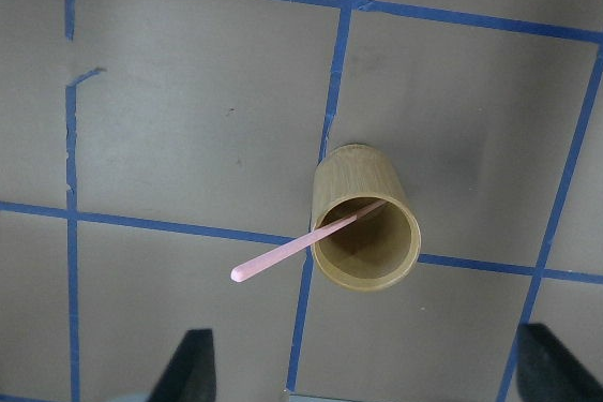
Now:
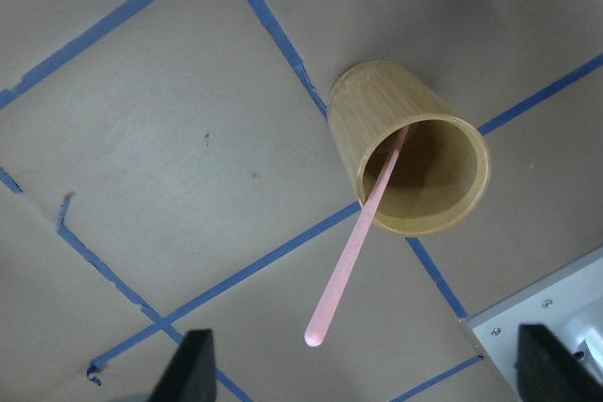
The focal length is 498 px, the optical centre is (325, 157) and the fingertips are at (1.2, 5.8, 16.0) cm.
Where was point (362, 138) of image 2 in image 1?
[347, 187]
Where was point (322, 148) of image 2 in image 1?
[298, 181]
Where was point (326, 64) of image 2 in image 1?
[346, 129]
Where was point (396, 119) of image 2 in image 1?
[379, 191]
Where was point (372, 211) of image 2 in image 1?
[318, 237]
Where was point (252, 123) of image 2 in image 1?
[268, 127]
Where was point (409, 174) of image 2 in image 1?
[347, 241]
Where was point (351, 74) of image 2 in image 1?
[360, 148]
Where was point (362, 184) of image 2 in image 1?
[323, 216]
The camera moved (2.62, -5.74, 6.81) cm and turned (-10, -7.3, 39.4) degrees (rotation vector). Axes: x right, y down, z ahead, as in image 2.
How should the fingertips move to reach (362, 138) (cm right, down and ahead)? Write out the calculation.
In image 1: (347, 187)
Lens distortion: small
With the camera's turn undone = (347, 187) rotated by (10, 7.3, -39.4) degrees = (392, 64)
Shift in y = 64 - 138 = -74 px
Pixels from centre = 64 - 157 = -93 px
Depth = (focal length * move down - pixels from centre * move ahead) / shift = (498 * (-5.74) - (-93) * 6.81) / (-74) = (-2858.52 - (-633.33)) / (-74) = -2225.19 / (-74) = 30.1 cm
Right of the camera = (x - centre x) * depth / focal length = (362 - 325) * 30.1 / 498 = 2.2 cm
Down from the camera = (y - centre y) * depth / focal length = (138 - 157) * 30.1 / 498 = -1.1 cm
From the fingertips = (right, down, depth) - fingertips = (2.2, -1.1, 30.1) - (1.2, 5.8, 16.0) = (1.0, -6.9, 14.1) cm
Between the fingers? no
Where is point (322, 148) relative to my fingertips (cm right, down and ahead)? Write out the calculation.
In image 1: (298, 181)
Lens distortion: small
With the camera's turn undone = (298, 181) rotated by (10, 7.3, -39.4) degrees = (349, 91)
Shift in y = 91 - 148 = -57 px
Pixels from centre = 91 - 157 = -66 px
Depth = (focal length * move down - pixels from centre * move ahead) / shift = (498 * (-5.74) - (-66) * 6.81) / (-57) = (-2858.52 - (-449.46)) / (-57) = -2409.06 / (-57) = 42.3 cm
Right of the camera = (x - centre x) * depth / focal length = (322 - 325) * 42.3 / 498 = -0.3 cm
Down from the camera = (y - centre y) * depth / focal length = (148 - 157) * 42.3 / 498 = -0.8 cm
From the fingertips = (right, down, depth) - fingertips = (-0.3, -0.8, 42.3) - (1.2, 5.8, 16.0) = (-1.5, -6.6, 26.3) cm
Between the fingers? no
